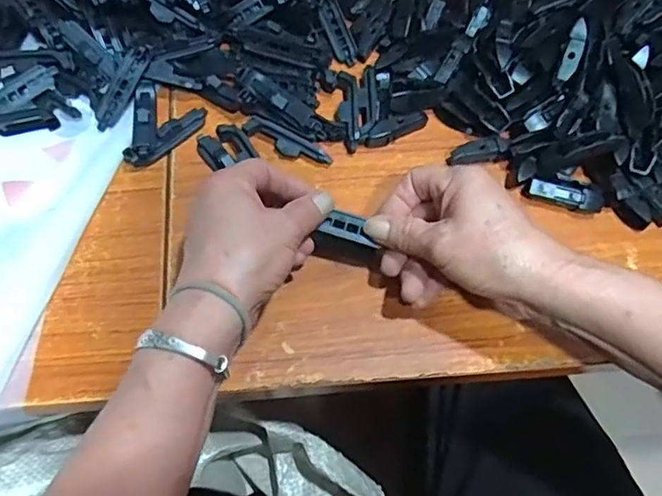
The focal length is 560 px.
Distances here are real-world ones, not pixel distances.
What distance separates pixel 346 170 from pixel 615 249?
0.676ft

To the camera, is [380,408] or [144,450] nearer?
[144,450]

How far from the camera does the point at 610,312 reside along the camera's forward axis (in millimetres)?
298

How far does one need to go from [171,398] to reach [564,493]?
1.078 feet

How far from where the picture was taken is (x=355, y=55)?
48.6 cm

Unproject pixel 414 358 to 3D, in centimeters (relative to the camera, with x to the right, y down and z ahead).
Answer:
(5.5, 7.4, 37.9)

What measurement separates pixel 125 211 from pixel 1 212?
0.300 feet

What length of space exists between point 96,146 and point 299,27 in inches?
7.80

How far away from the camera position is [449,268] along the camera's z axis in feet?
1.10

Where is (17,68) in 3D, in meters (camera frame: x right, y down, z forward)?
(-0.258, -0.148, 0.448)

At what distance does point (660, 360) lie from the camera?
0.964ft

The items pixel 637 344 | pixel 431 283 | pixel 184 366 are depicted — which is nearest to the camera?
pixel 184 366

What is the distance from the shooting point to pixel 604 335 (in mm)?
307

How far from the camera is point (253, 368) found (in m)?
0.37

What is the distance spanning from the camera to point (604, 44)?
443mm

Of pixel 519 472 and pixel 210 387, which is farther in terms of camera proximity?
pixel 519 472

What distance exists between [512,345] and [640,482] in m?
0.72

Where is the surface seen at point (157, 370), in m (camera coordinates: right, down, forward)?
(-0.084, 0.059, 0.265)

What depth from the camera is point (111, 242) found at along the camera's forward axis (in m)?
0.41

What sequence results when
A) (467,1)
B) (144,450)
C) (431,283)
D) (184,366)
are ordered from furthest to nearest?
1. (467,1)
2. (431,283)
3. (184,366)
4. (144,450)

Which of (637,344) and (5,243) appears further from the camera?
(5,243)

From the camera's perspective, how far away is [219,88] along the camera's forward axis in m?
0.45

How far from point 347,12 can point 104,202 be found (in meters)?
0.27
